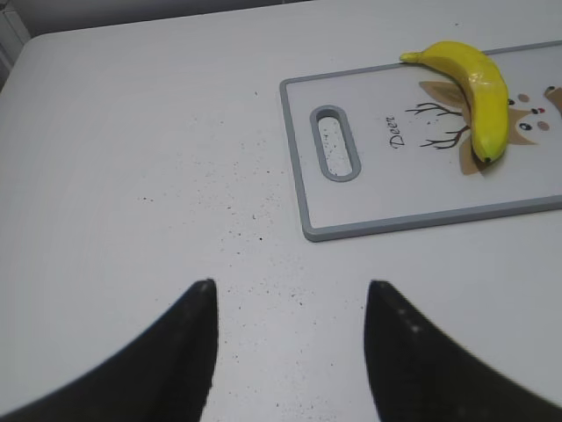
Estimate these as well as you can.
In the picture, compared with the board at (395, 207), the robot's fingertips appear lower.
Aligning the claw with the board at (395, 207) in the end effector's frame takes 9.7 centimeters right and 7.0 centimeters down.
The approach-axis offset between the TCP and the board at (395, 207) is 25.9 centimeters.
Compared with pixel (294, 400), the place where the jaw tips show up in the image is higher.
